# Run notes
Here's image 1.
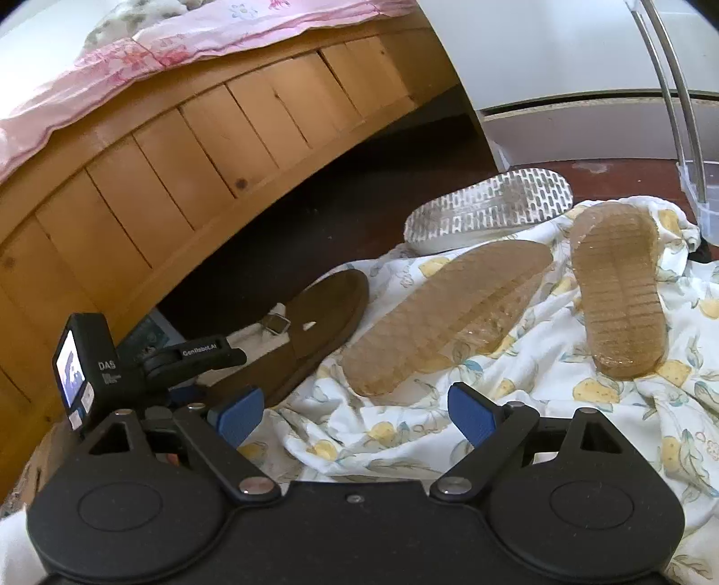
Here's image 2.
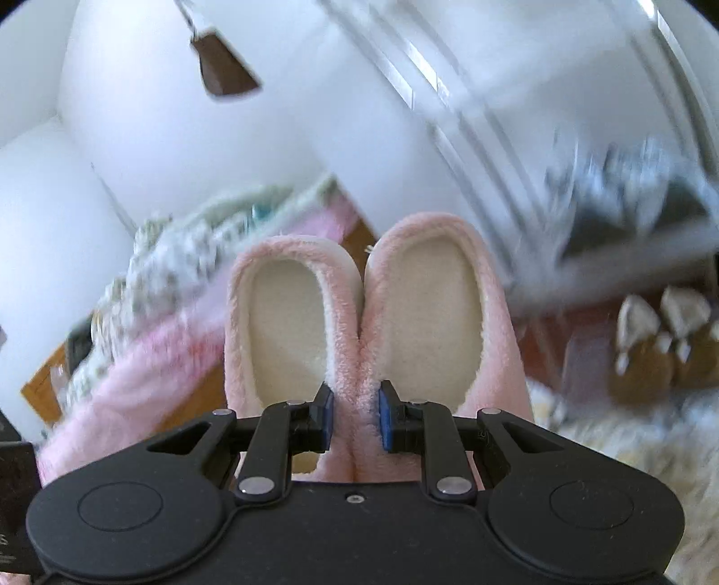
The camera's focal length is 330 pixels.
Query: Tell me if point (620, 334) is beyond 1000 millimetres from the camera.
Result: No.
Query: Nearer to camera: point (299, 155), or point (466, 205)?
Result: Closer: point (466, 205)
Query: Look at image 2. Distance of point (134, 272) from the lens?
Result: The depth is 548 millimetres.
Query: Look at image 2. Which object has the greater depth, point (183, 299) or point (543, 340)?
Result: Point (543, 340) sits farther back.
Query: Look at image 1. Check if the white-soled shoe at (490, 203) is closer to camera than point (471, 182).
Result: Yes.
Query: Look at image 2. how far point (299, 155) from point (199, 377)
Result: About 925 millimetres, straight-line.
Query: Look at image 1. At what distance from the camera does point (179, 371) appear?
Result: Maybe 237 millimetres.
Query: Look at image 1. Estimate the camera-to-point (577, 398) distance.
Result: 198 millimetres from the camera.
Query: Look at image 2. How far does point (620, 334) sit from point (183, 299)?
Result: It comes to 729 millimetres.
